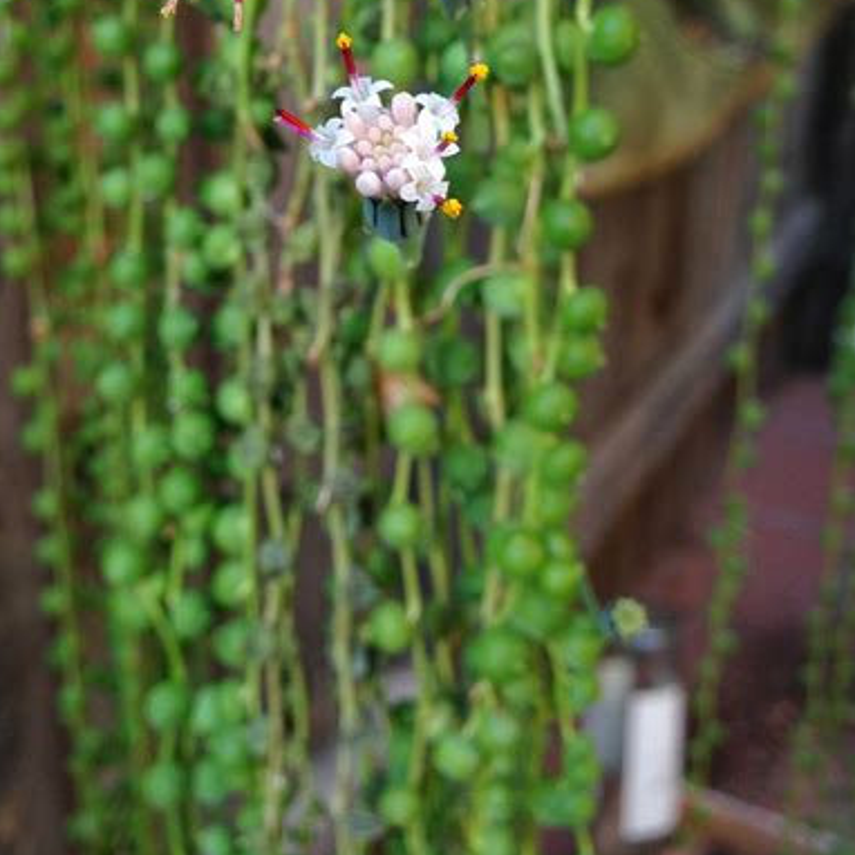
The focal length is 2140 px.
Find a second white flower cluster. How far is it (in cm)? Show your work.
Pixel: (390, 137)
Opposite edges: (280, 110), (448, 157)
Size in pixels = √((448 - 280)² + (157 - 110)²) = 174 px
Physical size ≈ 1.2 cm
Distance from the camera = focal length · physical size / size in pixels = 2140 · 1.2 / 174 = 14.8 cm
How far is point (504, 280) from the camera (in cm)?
19.6
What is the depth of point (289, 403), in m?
0.209
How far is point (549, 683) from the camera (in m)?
0.212
